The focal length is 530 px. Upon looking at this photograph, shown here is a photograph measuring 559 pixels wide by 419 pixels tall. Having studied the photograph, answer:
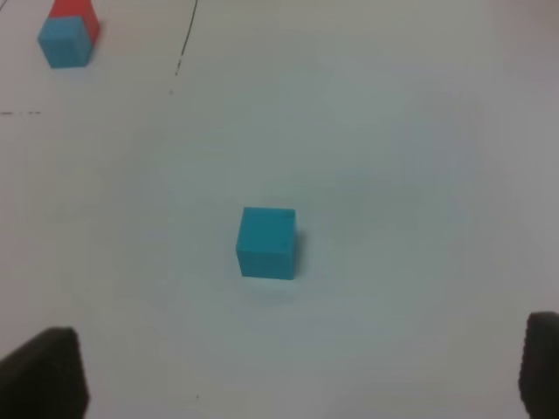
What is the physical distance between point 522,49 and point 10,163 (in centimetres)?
53.6

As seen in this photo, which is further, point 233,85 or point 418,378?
point 233,85

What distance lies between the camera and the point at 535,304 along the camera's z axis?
39.2 centimetres

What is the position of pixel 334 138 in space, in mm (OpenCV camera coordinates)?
(51, -69, 507)

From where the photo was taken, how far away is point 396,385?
0.356 m

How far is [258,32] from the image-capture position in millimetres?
619

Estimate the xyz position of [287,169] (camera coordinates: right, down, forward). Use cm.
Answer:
(0.6, -3.7, 48.2)

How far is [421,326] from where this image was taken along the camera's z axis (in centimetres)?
38.3

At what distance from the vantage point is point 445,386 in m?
0.355

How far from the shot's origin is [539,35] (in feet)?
1.968

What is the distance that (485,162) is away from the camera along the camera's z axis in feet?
1.578

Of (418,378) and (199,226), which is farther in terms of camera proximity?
(199,226)

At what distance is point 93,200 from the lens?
0.465m

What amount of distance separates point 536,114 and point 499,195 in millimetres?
118

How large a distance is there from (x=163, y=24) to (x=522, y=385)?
607 mm

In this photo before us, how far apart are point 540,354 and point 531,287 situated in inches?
12.55

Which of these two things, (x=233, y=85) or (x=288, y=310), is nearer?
(x=288, y=310)

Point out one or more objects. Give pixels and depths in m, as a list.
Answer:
- template (65, 34): 0.554 m
- cyan cube (266, 242): 0.385 m
